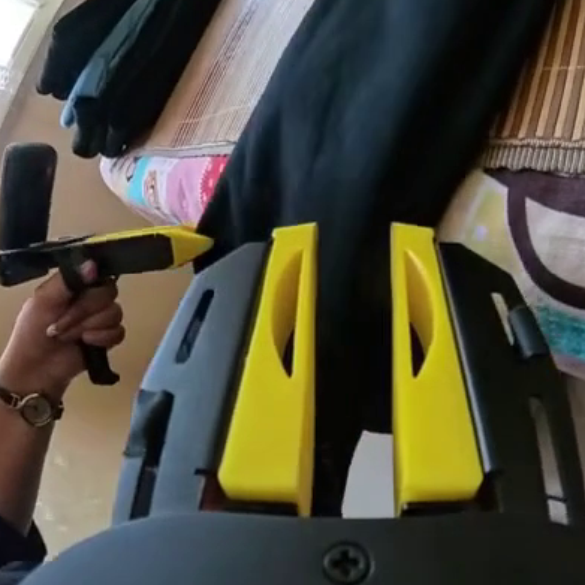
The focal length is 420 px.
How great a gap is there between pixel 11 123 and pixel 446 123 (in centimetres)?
147.7

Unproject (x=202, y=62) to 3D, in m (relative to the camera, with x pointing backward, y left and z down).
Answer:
(-0.566, 0.143, -0.341)

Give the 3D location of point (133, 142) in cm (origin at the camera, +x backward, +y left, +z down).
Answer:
(-74.7, 31.1, -27.9)

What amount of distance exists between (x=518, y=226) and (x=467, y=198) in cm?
3.0

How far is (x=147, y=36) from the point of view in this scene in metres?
0.61

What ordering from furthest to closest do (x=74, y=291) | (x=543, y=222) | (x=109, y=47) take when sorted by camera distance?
(x=109, y=47), (x=74, y=291), (x=543, y=222)

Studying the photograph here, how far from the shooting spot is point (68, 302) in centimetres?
32.4

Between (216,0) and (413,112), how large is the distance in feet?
2.17

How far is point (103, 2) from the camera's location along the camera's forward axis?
599mm

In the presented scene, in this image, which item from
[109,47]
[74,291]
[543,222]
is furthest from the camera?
[109,47]

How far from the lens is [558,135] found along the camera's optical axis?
137mm

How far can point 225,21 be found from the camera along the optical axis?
553 millimetres

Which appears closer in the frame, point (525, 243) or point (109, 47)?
point (525, 243)

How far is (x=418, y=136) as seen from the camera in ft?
0.56

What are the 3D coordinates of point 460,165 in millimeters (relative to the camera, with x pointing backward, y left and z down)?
(-169, -74, -55)

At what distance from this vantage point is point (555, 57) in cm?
14.1

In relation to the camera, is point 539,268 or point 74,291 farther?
point 74,291

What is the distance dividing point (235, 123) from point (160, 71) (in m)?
0.38

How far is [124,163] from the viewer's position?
0.74 m

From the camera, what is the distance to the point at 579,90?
0.13 m

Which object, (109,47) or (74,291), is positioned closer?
(74,291)

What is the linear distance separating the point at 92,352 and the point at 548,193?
35.0 centimetres

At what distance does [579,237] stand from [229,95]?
40.4cm
